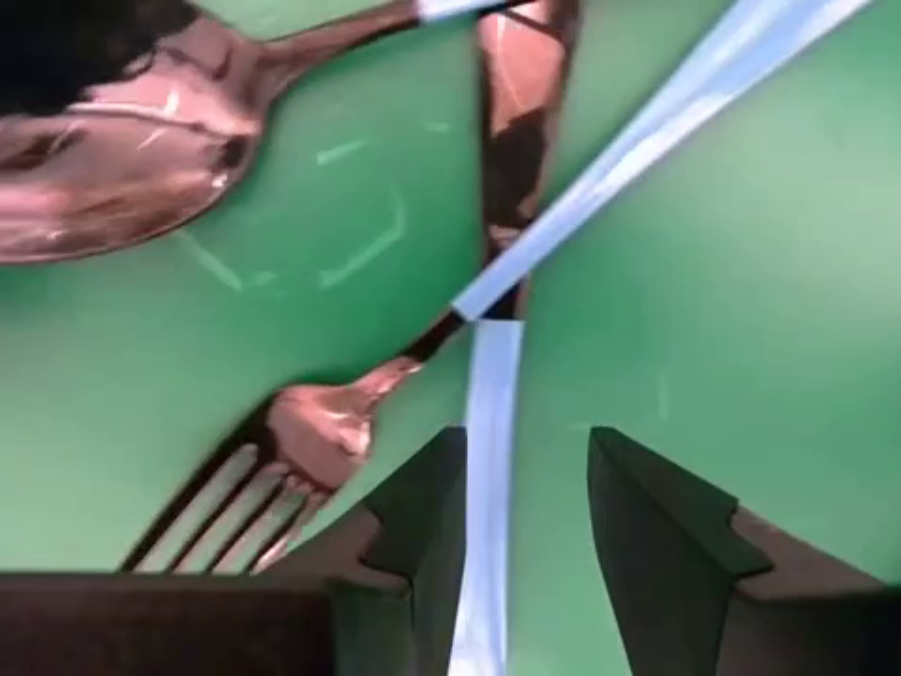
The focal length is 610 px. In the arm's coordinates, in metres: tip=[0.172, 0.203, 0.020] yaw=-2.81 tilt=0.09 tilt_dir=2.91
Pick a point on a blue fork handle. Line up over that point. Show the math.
Blue fork handle: at (487, 472)
Going straight down, the gripper lands at: (513, 388)
Error right in the image ≈ -0.006 m
Error up in the image ≈ -0.019 m
Image right, in the arm's axes = (cos(yaw), sin(yaw)) = (cos(-2.81), sin(-2.81)) = (-0.946, -0.326)
Image up, in the arm's axes = (-sin(yaw), cos(yaw)) = (0.326, -0.946)
Move = error right × image right + error up × image up = -0.006 × (-0.946, -0.326) + (-0.019) × (0.326, -0.946) = (-0.001, 0.020) m
Goal = tip + move = (0.172, 0.203) + (-0.001, 0.020) = (0.171, 0.223) m
Distance to move = √((-0.001)² + 0.020²) = 0.02002 m
Lined up to begin with (within 0.02 m)? 0.02002 ≥ 0.02, so no
